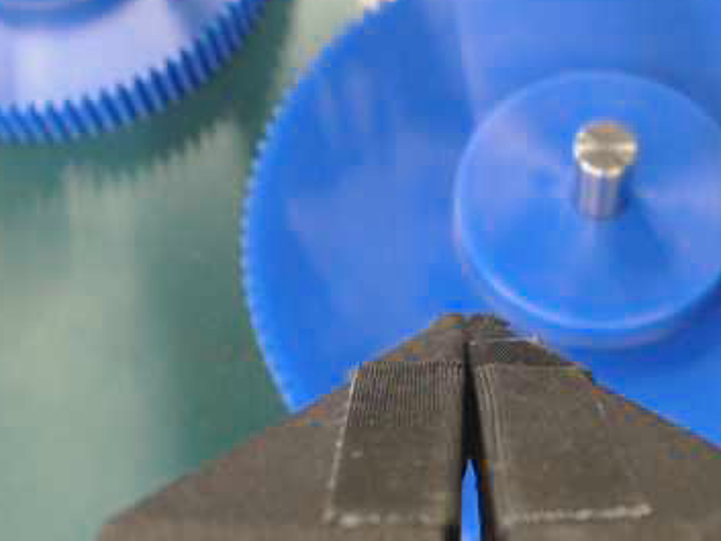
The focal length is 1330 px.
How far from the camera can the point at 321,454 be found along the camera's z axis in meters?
0.107

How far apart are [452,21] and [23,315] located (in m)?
0.127

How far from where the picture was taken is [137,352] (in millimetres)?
323

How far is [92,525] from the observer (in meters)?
0.306

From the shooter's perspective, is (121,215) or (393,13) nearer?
(393,13)

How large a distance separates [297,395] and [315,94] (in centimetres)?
6.8

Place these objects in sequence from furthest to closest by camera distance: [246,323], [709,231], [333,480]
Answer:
[246,323]
[709,231]
[333,480]

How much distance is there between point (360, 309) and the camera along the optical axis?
277mm

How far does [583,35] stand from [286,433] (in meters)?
0.201

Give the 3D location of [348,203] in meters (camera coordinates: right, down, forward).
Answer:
(-0.003, -0.014, 0.285)

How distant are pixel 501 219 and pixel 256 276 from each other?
5.2cm

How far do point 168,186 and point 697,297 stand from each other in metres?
0.144

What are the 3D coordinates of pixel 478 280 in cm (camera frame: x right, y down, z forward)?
(2.4, 0.2, 27.2)

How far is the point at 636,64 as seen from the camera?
291mm

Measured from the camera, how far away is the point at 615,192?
25.7 cm

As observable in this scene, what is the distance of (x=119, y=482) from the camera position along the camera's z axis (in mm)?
309

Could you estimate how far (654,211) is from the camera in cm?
26.7

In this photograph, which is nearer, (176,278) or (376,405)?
(376,405)

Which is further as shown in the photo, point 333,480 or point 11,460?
point 11,460

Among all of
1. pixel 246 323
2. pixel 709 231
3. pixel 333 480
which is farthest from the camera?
pixel 246 323

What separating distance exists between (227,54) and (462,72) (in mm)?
82

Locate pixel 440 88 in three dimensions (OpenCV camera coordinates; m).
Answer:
(0.018, -0.040, 0.294)

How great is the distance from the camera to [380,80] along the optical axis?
29.4cm
